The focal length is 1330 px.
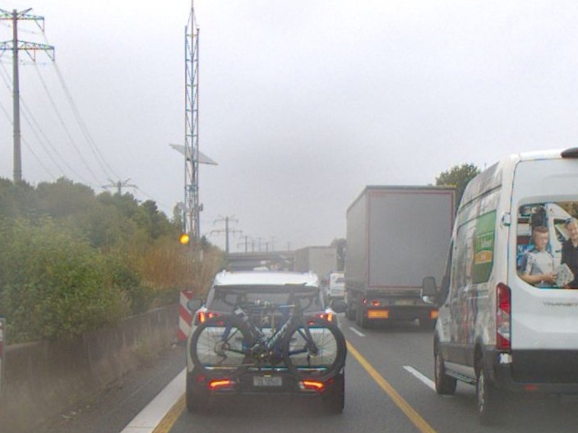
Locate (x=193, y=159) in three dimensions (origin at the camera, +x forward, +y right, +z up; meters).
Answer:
(56.77, -4.04, 2.28)

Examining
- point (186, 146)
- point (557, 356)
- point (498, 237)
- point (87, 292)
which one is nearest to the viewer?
point (557, 356)

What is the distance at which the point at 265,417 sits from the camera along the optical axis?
14.6 meters

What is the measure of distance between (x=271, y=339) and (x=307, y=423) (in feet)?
3.27

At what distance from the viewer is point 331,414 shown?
44.8 feet

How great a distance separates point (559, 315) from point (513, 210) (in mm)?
1060

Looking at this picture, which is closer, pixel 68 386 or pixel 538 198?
pixel 538 198

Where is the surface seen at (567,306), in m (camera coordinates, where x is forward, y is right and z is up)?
(12.80, 2.70, -0.83)

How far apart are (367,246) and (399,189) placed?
1785mm

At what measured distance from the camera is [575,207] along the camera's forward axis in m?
12.9

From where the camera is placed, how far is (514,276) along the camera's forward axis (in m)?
12.9

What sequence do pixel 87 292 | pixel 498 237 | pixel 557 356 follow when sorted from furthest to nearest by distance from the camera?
pixel 87 292
pixel 498 237
pixel 557 356

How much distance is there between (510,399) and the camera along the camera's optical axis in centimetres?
1334

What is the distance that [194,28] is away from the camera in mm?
57178

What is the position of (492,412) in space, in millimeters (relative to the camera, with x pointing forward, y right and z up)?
(13484, 2084, -1913)

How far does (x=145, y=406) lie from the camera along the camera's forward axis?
15731 millimetres

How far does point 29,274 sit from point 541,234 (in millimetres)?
5639

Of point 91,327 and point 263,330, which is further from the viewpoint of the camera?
point 91,327

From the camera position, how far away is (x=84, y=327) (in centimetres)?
1536

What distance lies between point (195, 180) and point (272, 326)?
4281cm

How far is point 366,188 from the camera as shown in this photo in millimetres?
37204

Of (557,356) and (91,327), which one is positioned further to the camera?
(91,327)

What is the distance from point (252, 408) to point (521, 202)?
3407 mm
